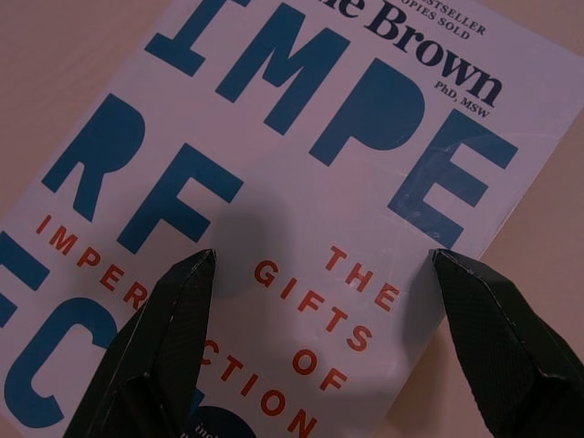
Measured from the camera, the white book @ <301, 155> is 11.8 centimetres away.
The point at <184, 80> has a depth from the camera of 12.7 centimetres.
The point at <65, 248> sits 12.1 centimetres from the camera.
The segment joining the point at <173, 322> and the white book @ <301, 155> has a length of 6.5 centimetres.
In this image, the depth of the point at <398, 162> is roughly 11.5 centimetres.
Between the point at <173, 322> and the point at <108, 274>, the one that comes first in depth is the point at <173, 322>.
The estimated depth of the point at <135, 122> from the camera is 12.6 centimetres.
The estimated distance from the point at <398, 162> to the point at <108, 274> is 9.9 centimetres.
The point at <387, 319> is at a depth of 10.9 centimetres.
